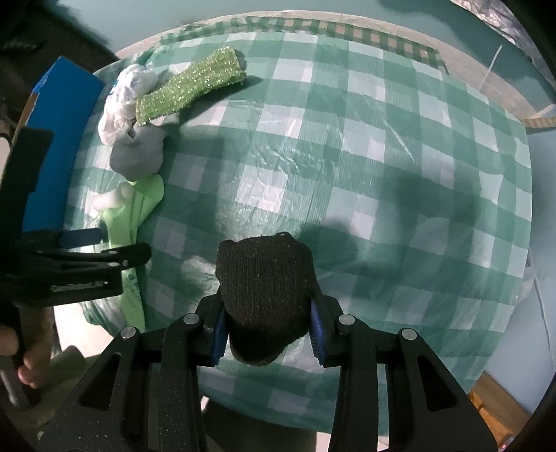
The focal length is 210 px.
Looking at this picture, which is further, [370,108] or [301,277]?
[370,108]

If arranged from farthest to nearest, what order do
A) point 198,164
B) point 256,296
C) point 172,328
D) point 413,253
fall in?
point 198,164, point 413,253, point 256,296, point 172,328

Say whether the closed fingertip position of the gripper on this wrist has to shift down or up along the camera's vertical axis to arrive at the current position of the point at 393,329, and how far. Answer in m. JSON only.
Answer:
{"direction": "down", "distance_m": 0.046}

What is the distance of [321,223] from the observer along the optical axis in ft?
0.493

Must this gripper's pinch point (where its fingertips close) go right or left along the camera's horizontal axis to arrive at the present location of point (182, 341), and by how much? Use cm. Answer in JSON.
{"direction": "left", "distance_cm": 3.1}

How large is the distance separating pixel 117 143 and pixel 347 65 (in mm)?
223

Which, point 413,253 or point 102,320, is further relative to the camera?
point 102,320

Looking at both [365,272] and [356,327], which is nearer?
[356,327]

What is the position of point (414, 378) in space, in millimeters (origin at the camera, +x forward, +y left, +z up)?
(42, -45, -48)

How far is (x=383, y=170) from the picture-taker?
0.466 ft

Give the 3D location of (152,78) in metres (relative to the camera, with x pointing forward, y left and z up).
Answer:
(0.163, 0.125, 0.156)

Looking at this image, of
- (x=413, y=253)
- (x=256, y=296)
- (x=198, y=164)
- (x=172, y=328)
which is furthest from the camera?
(x=198, y=164)

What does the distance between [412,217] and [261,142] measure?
13.2cm

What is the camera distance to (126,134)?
0.143 meters

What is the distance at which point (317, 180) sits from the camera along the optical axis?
0.152 m

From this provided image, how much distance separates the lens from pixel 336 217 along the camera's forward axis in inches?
5.83

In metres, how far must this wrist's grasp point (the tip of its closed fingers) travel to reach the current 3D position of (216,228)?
0.065

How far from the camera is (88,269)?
8.5 cm

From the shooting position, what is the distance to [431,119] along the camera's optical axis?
132 mm

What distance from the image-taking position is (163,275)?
17.4cm

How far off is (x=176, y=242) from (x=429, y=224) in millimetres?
209

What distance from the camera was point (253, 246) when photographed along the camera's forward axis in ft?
0.337

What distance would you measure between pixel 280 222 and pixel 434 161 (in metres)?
0.140

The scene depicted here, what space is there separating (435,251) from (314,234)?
10.0 cm

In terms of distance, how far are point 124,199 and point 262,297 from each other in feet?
0.543

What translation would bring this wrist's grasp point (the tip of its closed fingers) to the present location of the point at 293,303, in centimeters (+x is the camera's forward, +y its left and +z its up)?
(-3.9, -1.0, 0.2)

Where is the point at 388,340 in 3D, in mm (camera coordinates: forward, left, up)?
(67, -47, -46)
